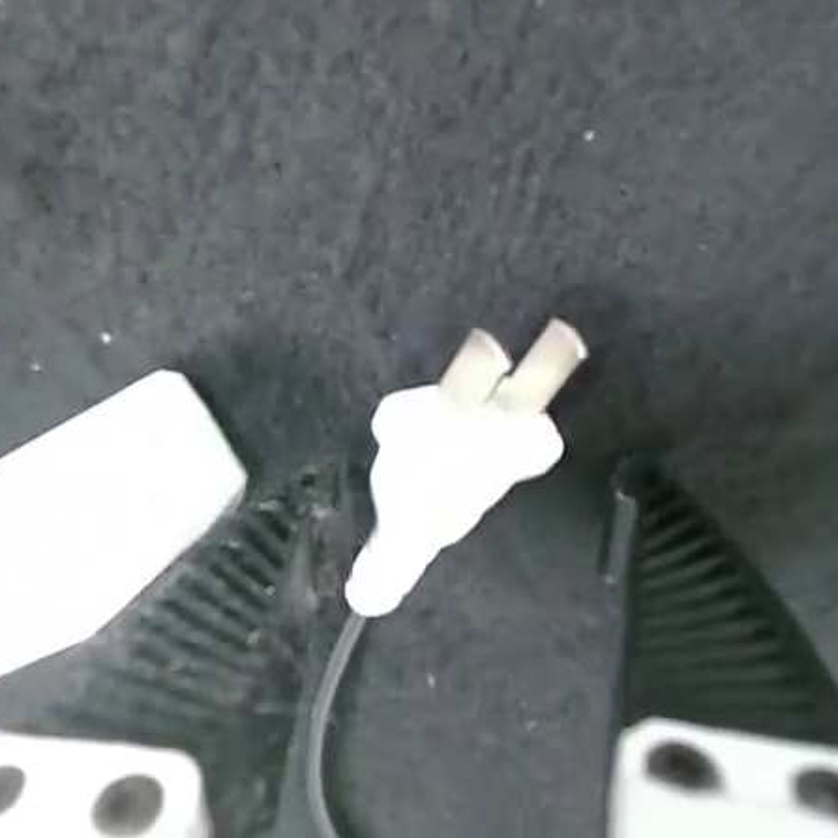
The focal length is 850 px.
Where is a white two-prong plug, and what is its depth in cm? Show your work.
Position in the image: (452, 452)
Edges: (394, 392), (494, 503)
Size in the image = √((494 - 394)² + (503 - 392)²) = 149 px
True size ≈ 2.0 cm
Depth = focal length · true size / size in the image = 850 · 2.0 / 149 = 11.4 cm
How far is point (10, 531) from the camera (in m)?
0.109
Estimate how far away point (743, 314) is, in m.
0.108
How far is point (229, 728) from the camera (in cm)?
8.3
